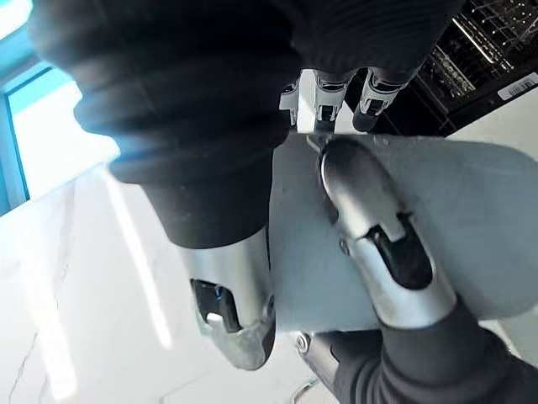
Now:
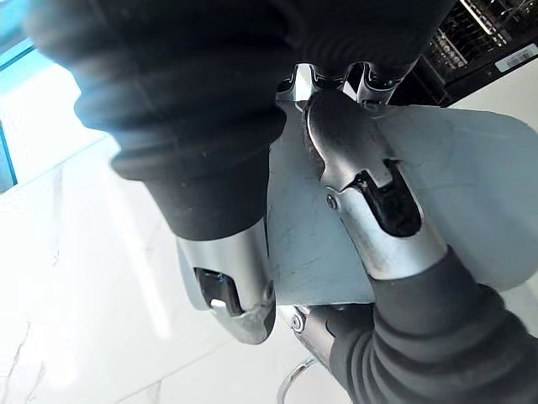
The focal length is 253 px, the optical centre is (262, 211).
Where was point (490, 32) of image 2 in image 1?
[492, 61]
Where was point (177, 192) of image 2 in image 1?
on the gripper
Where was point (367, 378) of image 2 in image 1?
out of view
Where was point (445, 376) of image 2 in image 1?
out of view
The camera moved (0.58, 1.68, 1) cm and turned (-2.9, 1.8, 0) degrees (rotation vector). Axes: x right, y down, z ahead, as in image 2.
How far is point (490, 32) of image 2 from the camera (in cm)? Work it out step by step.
In image 1: (492, 61)
Lens distortion: too large to triangulate
Depth by eye ≈ 36.5 cm
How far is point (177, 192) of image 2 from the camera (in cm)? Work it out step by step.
In image 1: it moves with the camera, so can't triangulate
Depth by eye ≈ 6.2 cm
